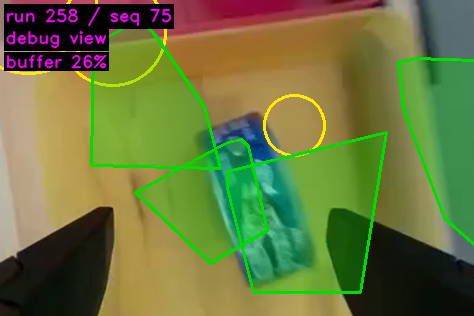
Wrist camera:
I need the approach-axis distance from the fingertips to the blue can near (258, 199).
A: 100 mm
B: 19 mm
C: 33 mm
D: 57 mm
A
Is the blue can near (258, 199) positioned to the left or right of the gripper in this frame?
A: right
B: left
A
